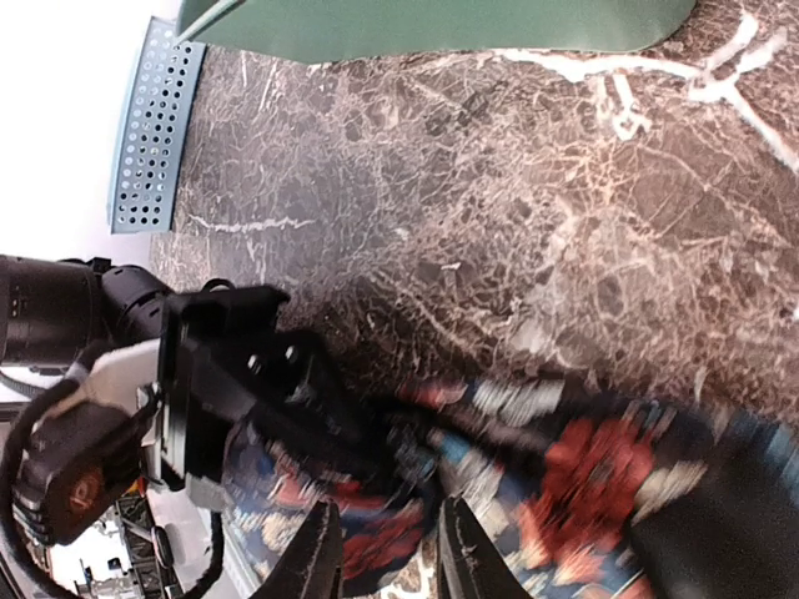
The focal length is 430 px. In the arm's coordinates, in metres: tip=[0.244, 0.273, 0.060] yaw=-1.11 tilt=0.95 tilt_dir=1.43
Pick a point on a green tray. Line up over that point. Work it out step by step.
Green tray: pixel (297, 30)
Where the gripper would land: (486, 475)
Error right in the picture ≈ -0.057 m
Error up in the picture ≈ 0.161 m
Picture right, in the arm's axes = (cos(yaw), sin(yaw)) = (cos(-1.11), sin(-1.11)) = (0.445, -0.896)
Picture up, in the arm's axes = (-sin(yaw), cos(yaw)) = (0.896, 0.445)
Move = error right · picture right + error up · picture up = -0.057 · (0.445, -0.896) + 0.161 · (0.896, 0.445) = (0.119, 0.123) m
Target = tip + move = (0.244, 0.273) + (0.119, 0.123) = (0.363, 0.396) m
Distance to move = √(0.119² + 0.123²) = 0.171 m
Lined up before the move (within 0.02 m)? 0.171 ≥ 0.02, so no
